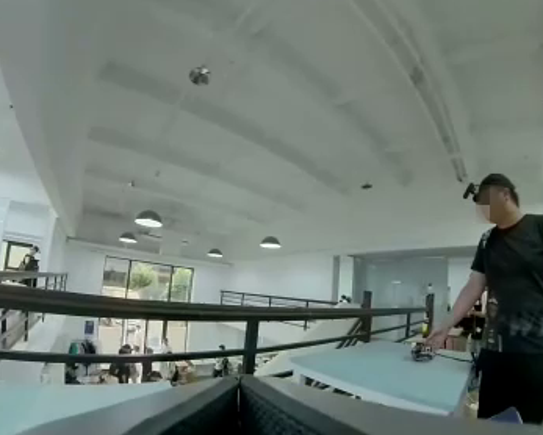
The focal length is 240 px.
(1) What depth does the camera see point [105, 168] at? No need to be exact.
Solution: Approximately 4.2 m
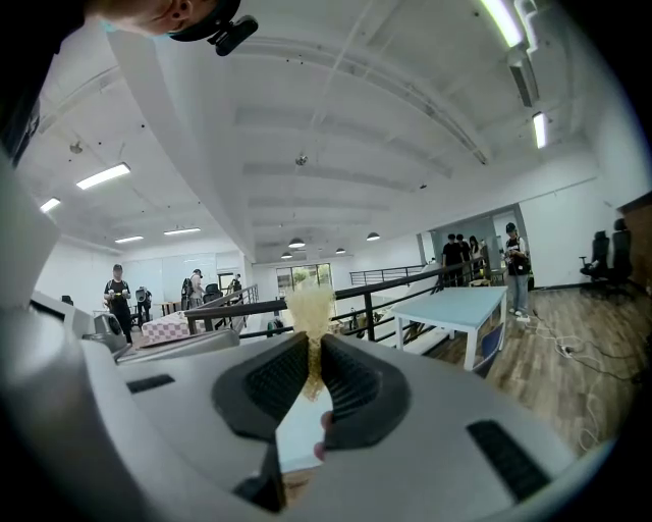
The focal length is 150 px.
(2) What depth does the camera see point [420, 152] at? No need to be exact.
Solution: Approximately 2.8 m
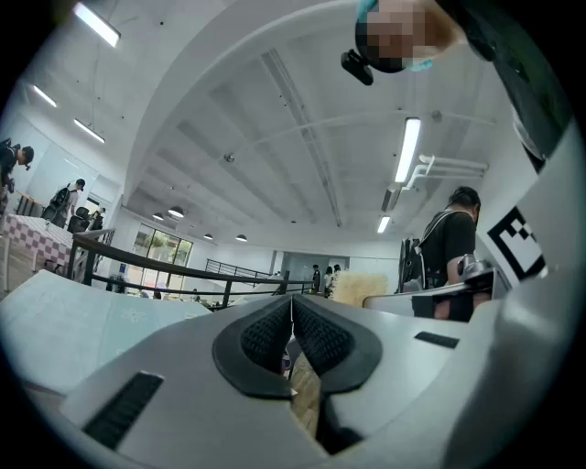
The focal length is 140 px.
(3) What depth does the camera see point [397, 232] at? No need to be exact.
Solution: Approximately 4.6 m
